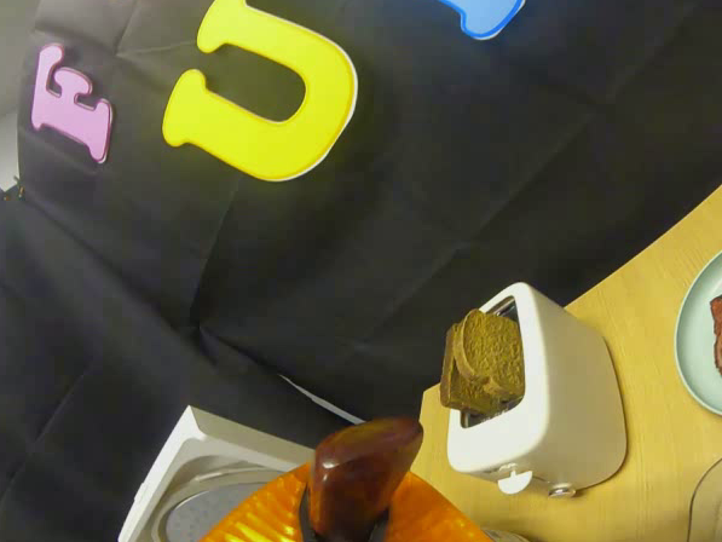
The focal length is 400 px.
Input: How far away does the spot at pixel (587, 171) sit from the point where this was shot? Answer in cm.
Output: Approximately 43.0cm.
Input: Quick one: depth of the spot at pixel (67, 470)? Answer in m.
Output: The spot at pixel (67, 470) sits about 0.711m away.
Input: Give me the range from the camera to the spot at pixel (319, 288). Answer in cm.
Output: 66.8cm.
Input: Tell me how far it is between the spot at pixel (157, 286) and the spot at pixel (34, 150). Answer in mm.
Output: I get 506mm.
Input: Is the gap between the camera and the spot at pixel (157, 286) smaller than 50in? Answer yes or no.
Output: Yes
